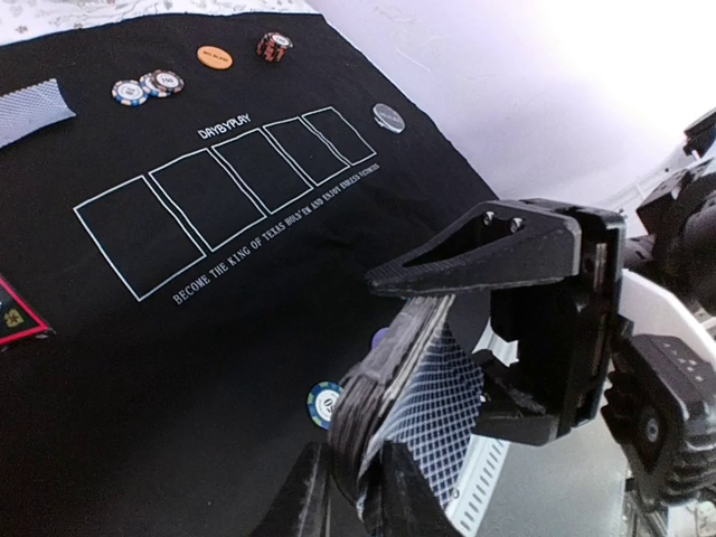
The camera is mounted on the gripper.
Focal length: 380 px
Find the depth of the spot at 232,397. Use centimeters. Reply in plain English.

Seen from the camera, the spot at 232,397 lies at a depth of 25 centimetres.

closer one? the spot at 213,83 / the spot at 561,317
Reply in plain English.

Comparing the spot at 213,83 with the spot at 561,317, the nearer to the camera is the spot at 561,317.

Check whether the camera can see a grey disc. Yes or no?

yes

